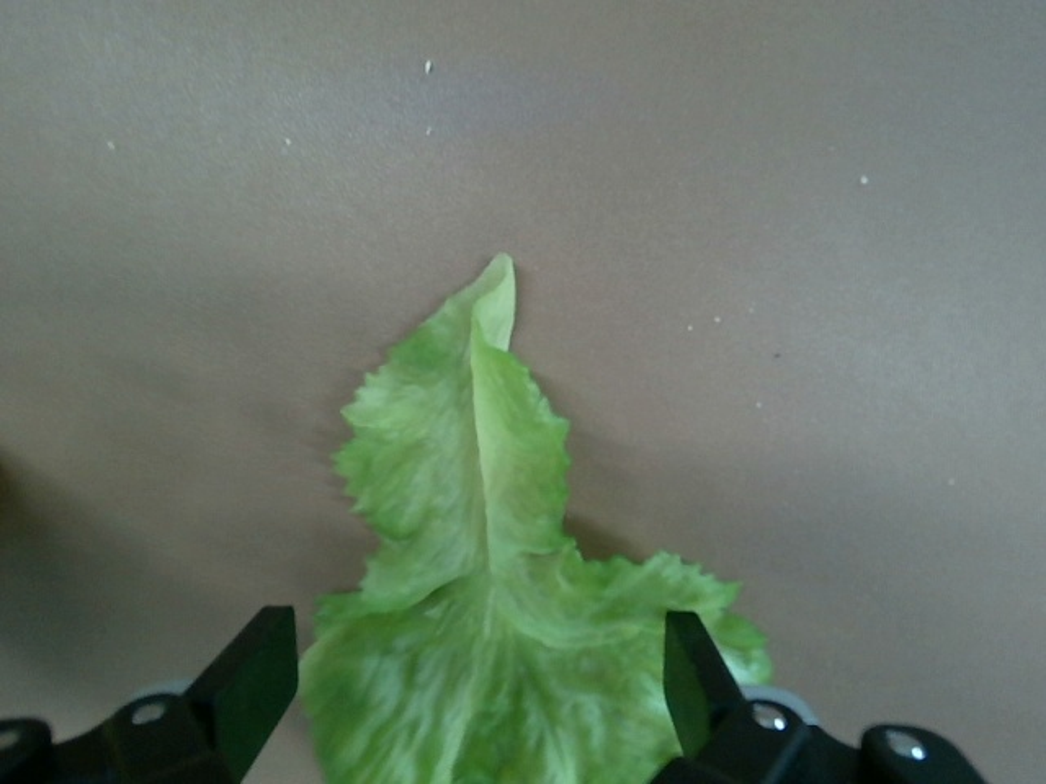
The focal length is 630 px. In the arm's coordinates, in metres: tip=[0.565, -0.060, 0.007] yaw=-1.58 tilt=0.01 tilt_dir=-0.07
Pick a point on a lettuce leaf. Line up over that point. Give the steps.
Lettuce leaf: pixel (476, 541)
Spot straight below the gripper: (485, 624)
Gap right in the image ≈ -0.002 m
Gap up in the image ≈ 0.023 m
Image right, in the arm's axes = (cos(yaw), sin(yaw)) = (cos(-1.58), sin(-1.58)) = (-0.009, -1.000)
Image up, in the arm's axes = (-sin(yaw), cos(yaw)) = (1.000, -0.009)
Move = gap right · image right + gap up · image up = -0.002 · (-0.009, -1.000) + 0.023 · (1.000, -0.009) = (0.023, 0.002) m
Goal = tip + move = (0.565, -0.060) + (0.023, 0.002) = (0.588, -0.058) m
Length of the move = √(0.023² + 0.002²) = 0.023 m
Lined up already (within 0.02 m)? 0.023 ≥ 0.02, so no
